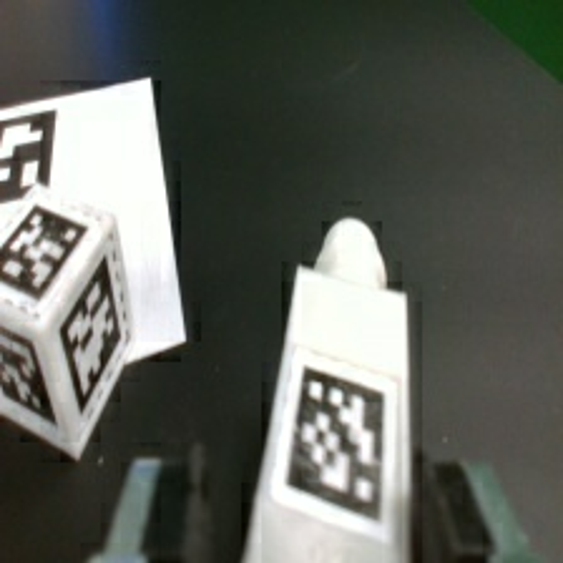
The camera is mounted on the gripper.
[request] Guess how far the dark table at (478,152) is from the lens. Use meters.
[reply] 0.208 m
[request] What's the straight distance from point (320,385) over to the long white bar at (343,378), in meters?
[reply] 0.006 m
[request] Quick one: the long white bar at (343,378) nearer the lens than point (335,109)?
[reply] yes
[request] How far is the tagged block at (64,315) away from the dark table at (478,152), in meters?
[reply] 0.194 m
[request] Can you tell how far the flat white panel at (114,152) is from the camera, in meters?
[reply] 0.199 m
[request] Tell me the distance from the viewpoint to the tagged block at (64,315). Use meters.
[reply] 0.108 m
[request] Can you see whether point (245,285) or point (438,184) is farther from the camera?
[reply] point (438,184)
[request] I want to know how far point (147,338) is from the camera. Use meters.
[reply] 0.142 m
